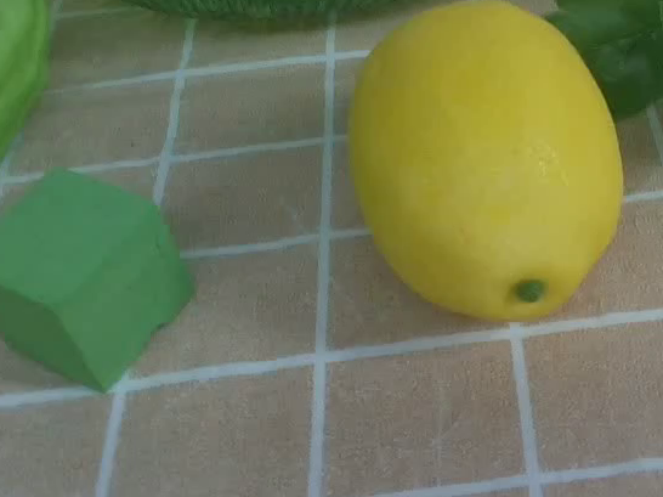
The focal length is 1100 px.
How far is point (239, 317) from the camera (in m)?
0.281
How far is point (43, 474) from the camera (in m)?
0.253
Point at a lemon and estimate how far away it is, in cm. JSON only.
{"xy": [485, 152], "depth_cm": 23.7}
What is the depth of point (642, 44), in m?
0.325
